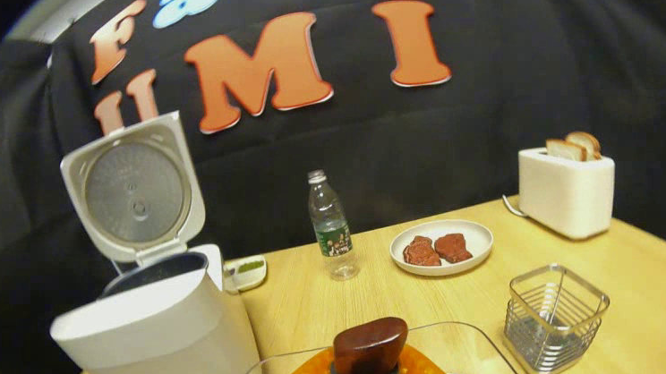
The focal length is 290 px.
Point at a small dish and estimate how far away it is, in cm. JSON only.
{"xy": [433, 230], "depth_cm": 62.1}
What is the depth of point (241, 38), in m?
0.56
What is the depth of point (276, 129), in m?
0.68
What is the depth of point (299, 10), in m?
0.55
